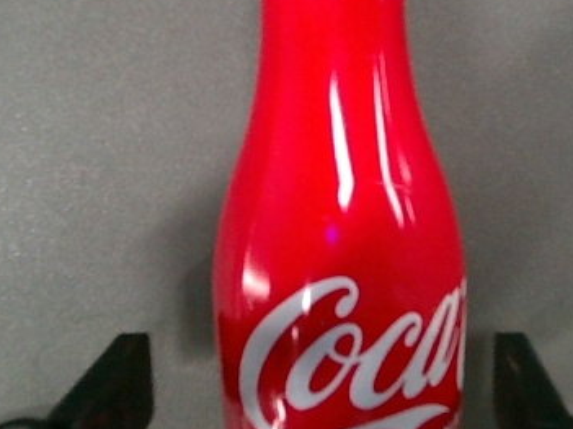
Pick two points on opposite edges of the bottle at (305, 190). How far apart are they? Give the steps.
Real span ≈ 4.0 cm
Edges: (229, 190), (448, 190)
Span in pixels = 448 - 229 = 219 px
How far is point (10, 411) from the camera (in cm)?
15.4
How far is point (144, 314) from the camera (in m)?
0.151
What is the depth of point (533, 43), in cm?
14.6
